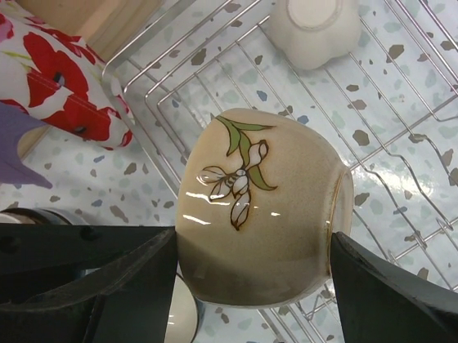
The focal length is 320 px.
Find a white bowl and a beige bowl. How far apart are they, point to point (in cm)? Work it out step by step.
White bowl: pixel (316, 28), depth ~ 31.1 cm
Beige bowl: pixel (250, 188), depth ~ 12.9 cm
Difference across the image ~ 17.3 cm
Depth difference = 31.1 - 12.9 = 18.2 cm
Straight-line distance = sqrt(difference across the image**2 + depth difference**2) = sqrt(17.3**2 + 18.2**2) = 25.1 cm
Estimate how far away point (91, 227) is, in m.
0.15
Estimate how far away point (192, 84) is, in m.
0.40
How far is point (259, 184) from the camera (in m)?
0.13
